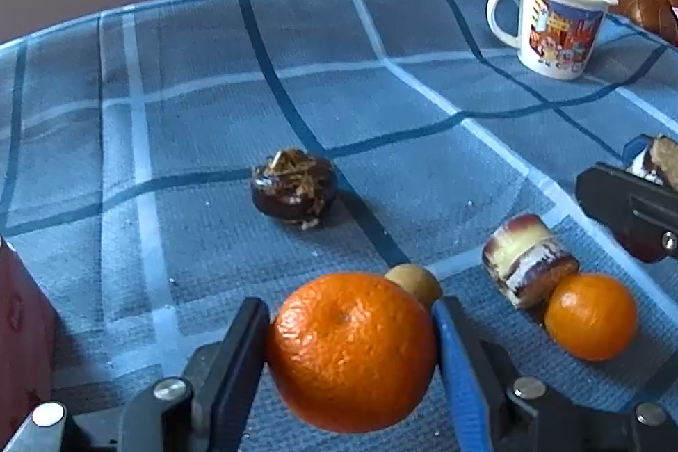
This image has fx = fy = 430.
the chocolate cake near (294, 188) - width ... 4 cm
the small roll cake near (527, 259) or the chocolate cake near (294, 188) farther away ... the chocolate cake
measured distance the small roll cake near (527, 259) to the white mug near (558, 30) ... 28 cm
the white mug distance to camera ... 34 cm
